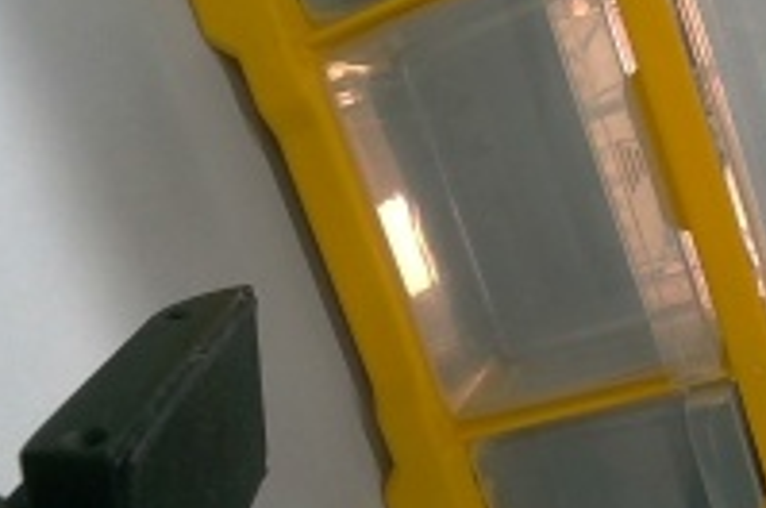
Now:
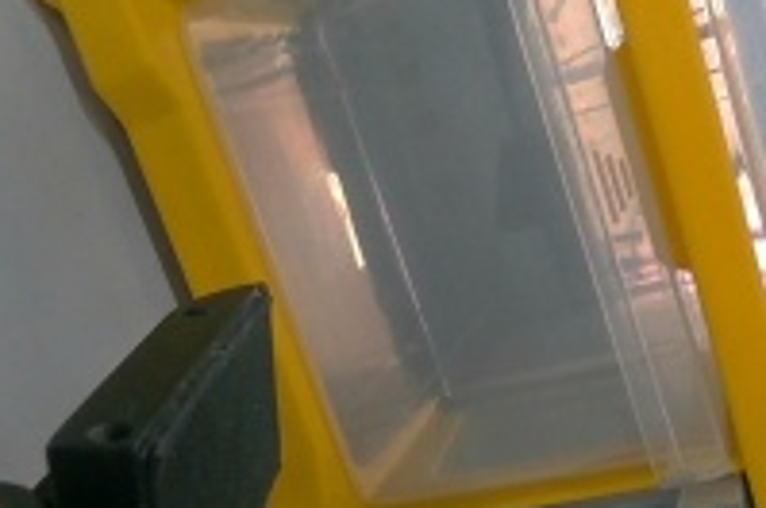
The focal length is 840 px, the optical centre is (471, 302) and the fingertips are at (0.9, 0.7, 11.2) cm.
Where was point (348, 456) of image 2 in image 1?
[440, 383]
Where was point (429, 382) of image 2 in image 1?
[490, 344]
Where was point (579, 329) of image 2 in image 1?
[612, 295]
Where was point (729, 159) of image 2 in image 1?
[717, 156]
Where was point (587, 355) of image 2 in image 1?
[618, 316]
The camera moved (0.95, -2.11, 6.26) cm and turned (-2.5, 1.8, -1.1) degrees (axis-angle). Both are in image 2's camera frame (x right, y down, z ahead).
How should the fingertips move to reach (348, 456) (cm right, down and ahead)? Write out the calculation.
In image 1: (440, 383)
Lens distortion: small
Corrected for the turn = (440, 383) rotated by (2.5, -1.8, 1.1) degrees = (412, 345)
Shift in y = 345 − 456 = -111 px
Pixels from centre = 345 − 302 = 43 px
Depth = (focal length × move down − pixels from centre × move ahead) / shift = (840 × (-2.11) − 43 × 6.26) / (-111) = (-1772.4 − 269.18) / (-111) = -2041.58 / (-111) = 18.4 cm
Right of the camera = (x − centre x) × depth / focal length = (348 − 471) × 18.4 / 840 = -2.7 cm
Down from the camera = (y − centre y) × depth / focal length = (456 − 302) × 18.4 / 840 = 3.4 cm
Offset = (right, down, depth) − fingertips = (-2.7, 3.4, 18.4) − (0.9, 0.7, 11.2) = (-3.6, 2.7, 7.2) cm
Between the fingers? no
